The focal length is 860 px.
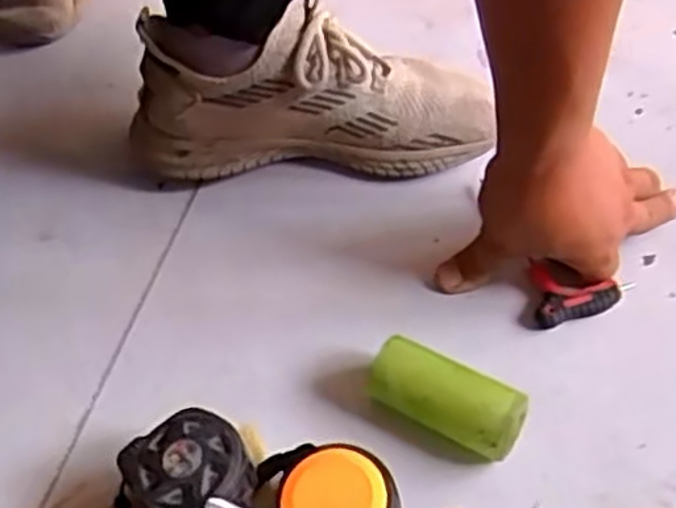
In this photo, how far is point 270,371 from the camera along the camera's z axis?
0.557 meters

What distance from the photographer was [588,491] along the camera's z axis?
19.55 inches

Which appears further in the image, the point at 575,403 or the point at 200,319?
the point at 200,319

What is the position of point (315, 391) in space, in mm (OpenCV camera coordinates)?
(-14, 85, 549)

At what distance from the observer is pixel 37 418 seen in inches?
21.50

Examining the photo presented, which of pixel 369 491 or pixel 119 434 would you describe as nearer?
pixel 369 491

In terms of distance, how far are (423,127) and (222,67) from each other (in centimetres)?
15.3

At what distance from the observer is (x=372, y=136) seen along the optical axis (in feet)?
2.061

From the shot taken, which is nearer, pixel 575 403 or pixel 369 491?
pixel 369 491

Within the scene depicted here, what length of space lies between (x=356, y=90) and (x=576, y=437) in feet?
0.912

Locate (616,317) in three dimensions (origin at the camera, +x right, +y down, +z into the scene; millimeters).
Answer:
(184, 41, 574)

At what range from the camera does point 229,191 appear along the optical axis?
662mm

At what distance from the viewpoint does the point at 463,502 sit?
0.496 meters

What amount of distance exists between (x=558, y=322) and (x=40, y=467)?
0.331 m

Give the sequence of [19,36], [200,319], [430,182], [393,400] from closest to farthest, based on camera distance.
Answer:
[393,400] < [200,319] < [430,182] < [19,36]

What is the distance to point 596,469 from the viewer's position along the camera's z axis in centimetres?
50.4

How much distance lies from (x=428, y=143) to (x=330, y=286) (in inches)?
5.11

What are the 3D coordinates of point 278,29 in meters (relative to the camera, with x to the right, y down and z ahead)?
(-0.042, -0.159, 0.597)

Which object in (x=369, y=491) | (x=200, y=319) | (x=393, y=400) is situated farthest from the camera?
(x=200, y=319)

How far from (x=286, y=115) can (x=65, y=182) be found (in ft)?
0.651

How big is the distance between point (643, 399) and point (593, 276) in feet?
0.266

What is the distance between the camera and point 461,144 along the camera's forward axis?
0.635 meters

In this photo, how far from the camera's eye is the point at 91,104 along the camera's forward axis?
83.3 cm
